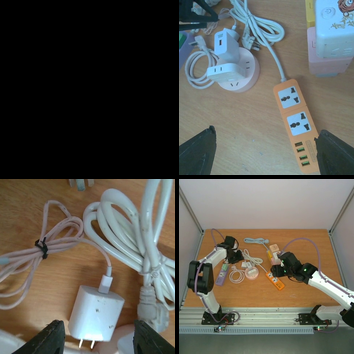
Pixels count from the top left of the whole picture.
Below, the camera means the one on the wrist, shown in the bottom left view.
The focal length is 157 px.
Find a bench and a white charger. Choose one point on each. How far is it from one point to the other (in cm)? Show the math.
Bench: pixel (3, 215), depth ≈ 11.7 cm
White charger: pixel (96, 312), depth ≈ 13.4 cm
Gap across the image ≈ 10.5 cm
Depth gap = 13.4 − 11.7 = 1.7 cm
Straight-line distance = √(gap across the image² + depth gap²) = √(10.5² + 1.7²) = 10.6 cm
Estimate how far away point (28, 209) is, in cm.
12.2
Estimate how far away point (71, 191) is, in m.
0.130
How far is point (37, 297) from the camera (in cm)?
14.0
